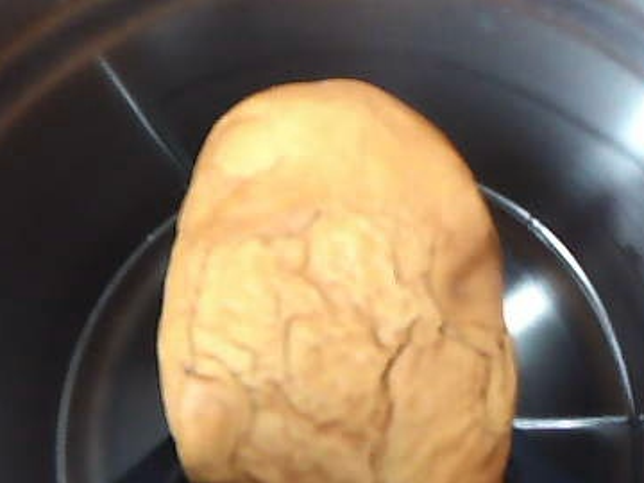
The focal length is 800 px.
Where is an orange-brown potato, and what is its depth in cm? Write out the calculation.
Location: (337, 381)
Opposite edges: (160, 381), (516, 381)
Size in pixels = 516 - 160 = 356 px
Real size ≈ 4.6 cm
Distance from the camera = focal length * real size / size in pixels = 800 * 4.6 / 356 = 10.3 cm
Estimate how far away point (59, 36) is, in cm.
12.3
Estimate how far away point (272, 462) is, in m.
0.098
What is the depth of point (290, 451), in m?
0.098
